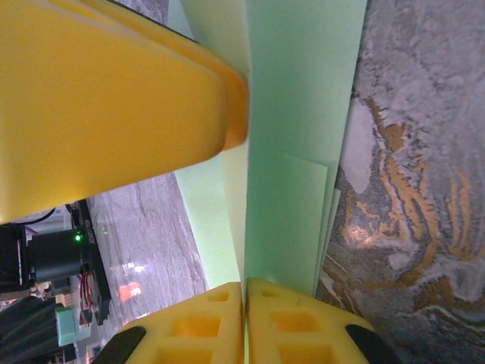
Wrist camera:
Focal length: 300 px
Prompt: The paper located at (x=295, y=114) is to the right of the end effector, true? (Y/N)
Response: Y

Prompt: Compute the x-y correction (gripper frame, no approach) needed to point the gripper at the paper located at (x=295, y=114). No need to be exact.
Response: 1 cm to the right; 5 cm up

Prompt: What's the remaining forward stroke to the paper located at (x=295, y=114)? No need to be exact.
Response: About 1 cm

